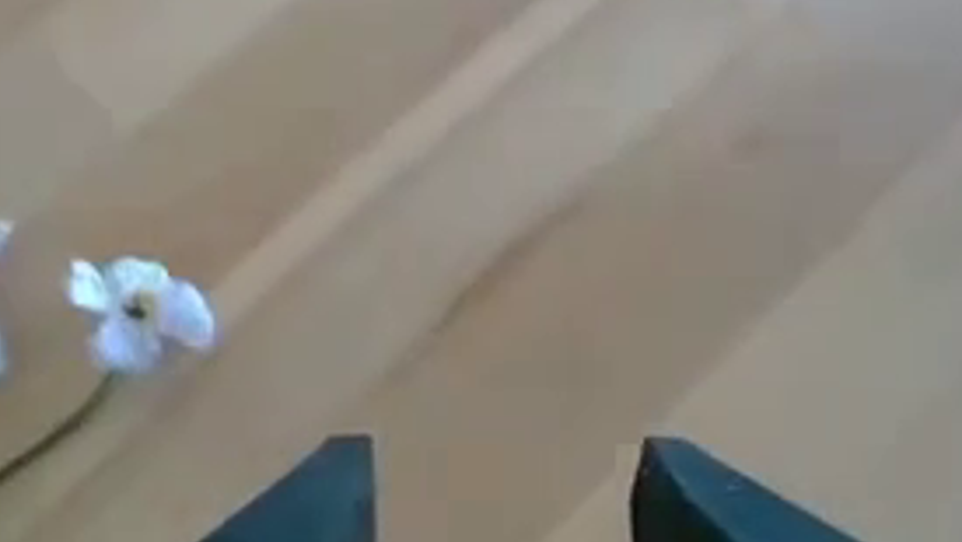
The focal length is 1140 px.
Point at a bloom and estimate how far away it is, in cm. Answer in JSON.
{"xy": [148, 305], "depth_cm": 25.6}
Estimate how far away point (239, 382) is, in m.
0.253
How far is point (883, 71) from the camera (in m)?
0.262
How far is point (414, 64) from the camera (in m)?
0.276
